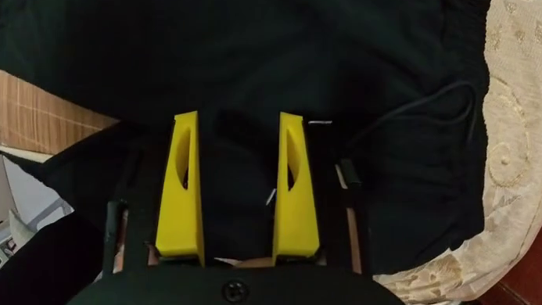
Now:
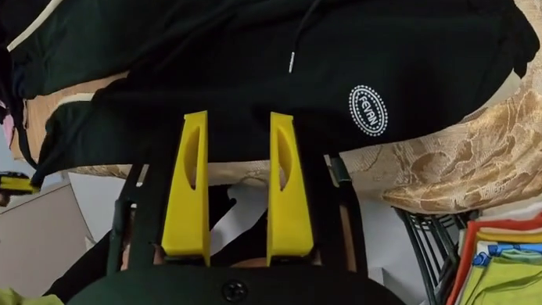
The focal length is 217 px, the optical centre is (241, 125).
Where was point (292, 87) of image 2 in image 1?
[257, 212]
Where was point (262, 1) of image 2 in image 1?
[259, 124]
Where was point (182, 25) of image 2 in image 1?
[161, 102]
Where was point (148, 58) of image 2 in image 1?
[112, 111]
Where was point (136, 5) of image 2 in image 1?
[110, 33]
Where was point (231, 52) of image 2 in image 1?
[208, 157]
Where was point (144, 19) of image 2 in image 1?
[116, 59]
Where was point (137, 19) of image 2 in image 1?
[107, 53]
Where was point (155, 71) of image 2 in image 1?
[117, 131]
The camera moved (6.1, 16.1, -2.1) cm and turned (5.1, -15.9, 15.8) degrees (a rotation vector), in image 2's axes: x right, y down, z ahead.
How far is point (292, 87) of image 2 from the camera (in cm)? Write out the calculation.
In image 1: (257, 212)
Lens distortion: small
With the camera's turn undone = (257, 212) rotated by (-5.1, 15.9, -15.8) degrees = (352, 226)
Disparity in y = 226 - 87 = 139 px
Pixels from centre = 226 - 125 = 101 px
Depth = (focal length × move down - pixels from centre × move ahead) / disparity = (217 × 16.1 - 101 × (-2.1)) / 139 = (3493.7 - (-212.1)) / 139 = 3705.8 / 139 = 26.7 cm
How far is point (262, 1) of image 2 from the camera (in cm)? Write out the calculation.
In image 1: (259, 124)
Lens distortion: too large to triangulate
Estimated depth ≈ 24.8 cm
